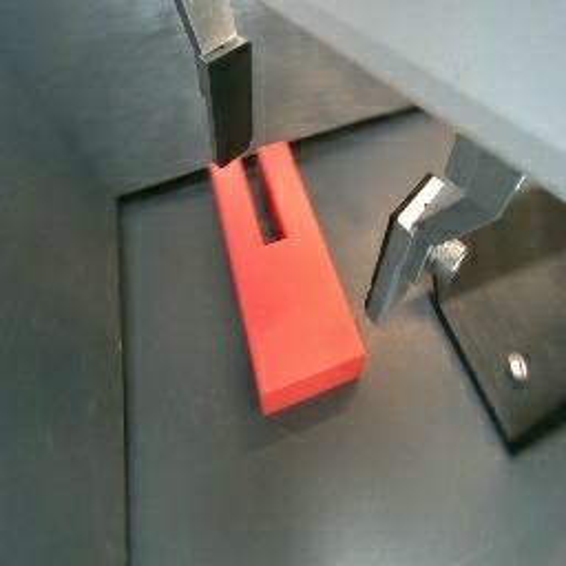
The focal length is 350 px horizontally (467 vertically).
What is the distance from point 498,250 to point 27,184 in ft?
1.02

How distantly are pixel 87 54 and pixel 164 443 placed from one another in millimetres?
224

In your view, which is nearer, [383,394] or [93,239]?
[383,394]

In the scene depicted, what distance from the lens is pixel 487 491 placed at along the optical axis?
0.607ft

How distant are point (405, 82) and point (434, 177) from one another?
0.04 m

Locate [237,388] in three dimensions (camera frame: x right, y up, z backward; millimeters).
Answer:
(-24, -48, -216)

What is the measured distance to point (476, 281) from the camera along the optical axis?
23.2 centimetres

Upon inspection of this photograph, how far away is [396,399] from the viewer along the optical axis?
209 millimetres

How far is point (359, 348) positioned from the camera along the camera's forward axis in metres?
0.20

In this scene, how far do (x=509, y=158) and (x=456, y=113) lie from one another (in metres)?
0.01

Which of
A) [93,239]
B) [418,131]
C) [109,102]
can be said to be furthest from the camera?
[418,131]

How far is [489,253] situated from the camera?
0.754 feet

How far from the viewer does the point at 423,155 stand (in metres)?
0.30

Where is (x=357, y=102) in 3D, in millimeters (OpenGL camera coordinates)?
(72, 122, -306)

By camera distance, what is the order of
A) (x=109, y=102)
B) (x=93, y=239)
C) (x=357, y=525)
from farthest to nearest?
(x=109, y=102) → (x=93, y=239) → (x=357, y=525)

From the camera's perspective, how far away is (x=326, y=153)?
30.8 cm

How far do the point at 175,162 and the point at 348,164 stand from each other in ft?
0.48

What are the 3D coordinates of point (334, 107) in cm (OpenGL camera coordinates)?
(5.1, 11.7, -30.3)

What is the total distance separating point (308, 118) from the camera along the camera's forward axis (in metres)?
0.30

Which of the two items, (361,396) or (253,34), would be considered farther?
(253,34)

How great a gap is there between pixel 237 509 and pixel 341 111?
25.0 centimetres

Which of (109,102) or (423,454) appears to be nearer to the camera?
(423,454)

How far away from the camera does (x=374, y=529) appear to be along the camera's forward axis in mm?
179
